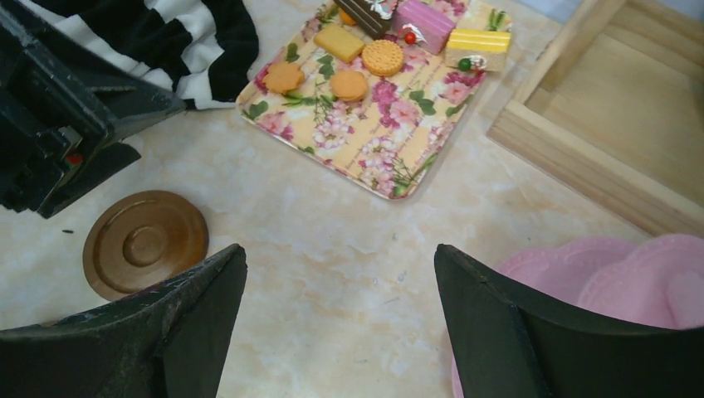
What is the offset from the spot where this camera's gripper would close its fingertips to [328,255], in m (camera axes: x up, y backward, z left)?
(-0.030, -0.188, 0.018)

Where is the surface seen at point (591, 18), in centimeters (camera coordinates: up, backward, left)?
(16.7, -32.4, -21.9)

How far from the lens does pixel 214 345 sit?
0.113 metres

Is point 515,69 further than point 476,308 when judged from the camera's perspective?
Yes

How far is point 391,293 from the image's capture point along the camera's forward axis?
0.324m

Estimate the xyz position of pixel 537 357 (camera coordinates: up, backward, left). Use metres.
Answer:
(-0.032, -0.072, -0.037)

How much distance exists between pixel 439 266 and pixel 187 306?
9.3 cm

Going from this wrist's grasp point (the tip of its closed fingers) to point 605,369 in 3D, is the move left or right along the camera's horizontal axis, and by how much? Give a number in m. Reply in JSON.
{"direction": "right", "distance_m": 0.043}

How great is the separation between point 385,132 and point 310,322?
0.677 ft

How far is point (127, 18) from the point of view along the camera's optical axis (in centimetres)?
36.4

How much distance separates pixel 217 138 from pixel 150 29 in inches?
5.06

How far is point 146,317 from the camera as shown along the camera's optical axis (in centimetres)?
7.6

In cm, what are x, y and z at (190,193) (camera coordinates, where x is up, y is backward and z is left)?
(0.8, -35.8, 16.2)

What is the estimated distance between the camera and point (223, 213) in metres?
0.351

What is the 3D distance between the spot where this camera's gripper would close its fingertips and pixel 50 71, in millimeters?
165

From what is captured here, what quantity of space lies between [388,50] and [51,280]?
0.410 meters

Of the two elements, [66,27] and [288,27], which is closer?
[66,27]

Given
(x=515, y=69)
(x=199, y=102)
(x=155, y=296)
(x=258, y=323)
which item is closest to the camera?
(x=155, y=296)

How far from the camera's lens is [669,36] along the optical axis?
40.8 centimetres

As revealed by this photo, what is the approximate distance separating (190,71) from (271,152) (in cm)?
13.5

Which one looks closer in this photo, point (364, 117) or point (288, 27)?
point (364, 117)

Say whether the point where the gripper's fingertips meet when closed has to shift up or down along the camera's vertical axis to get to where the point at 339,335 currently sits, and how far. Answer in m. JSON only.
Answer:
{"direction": "down", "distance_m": 0.095}

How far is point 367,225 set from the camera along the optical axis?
34.9 centimetres

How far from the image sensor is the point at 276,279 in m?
0.327

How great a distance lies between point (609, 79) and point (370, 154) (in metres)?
0.302

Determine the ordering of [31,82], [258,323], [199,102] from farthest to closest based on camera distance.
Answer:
[199,102] → [258,323] → [31,82]

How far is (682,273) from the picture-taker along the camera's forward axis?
228 mm
